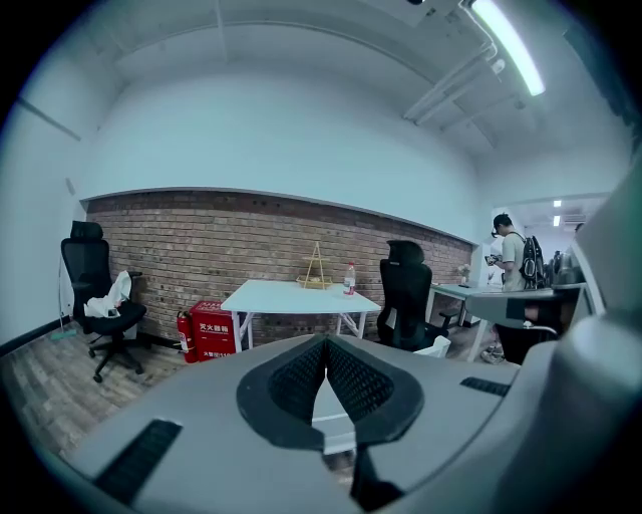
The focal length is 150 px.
Looking through the camera, the spot at pixel (195, 216) is about 100.0 cm away.
Looking through the camera, the spot at pixel (346, 166) is about 117.1 cm away.
Looking through the camera, the spot at pixel (455, 183) is about 161.8 cm away.
